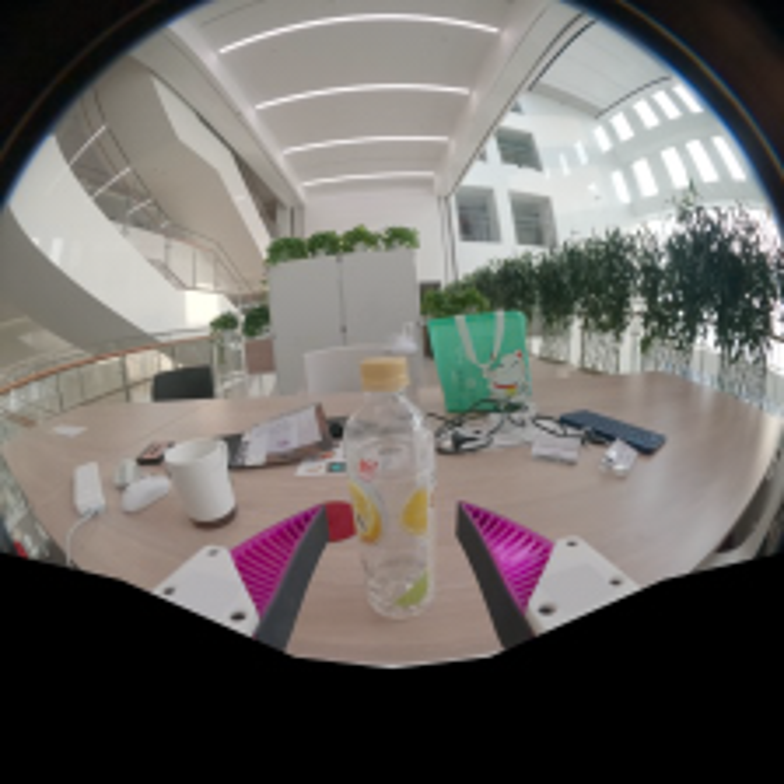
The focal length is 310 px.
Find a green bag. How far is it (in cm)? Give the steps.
Position in the image: (481, 355)
Endpoints: (475, 317), (486, 397)
Apparent size = √((486 − 475)² + (397 − 317)²) = 81 px
True size ≈ 20.4 cm
Depth = focal length × true size ÷ apparent size = 310 × 20.4 ÷ 81 = 78.1 cm
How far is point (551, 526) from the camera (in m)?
0.314
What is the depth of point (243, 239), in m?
5.600
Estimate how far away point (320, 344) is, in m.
3.131
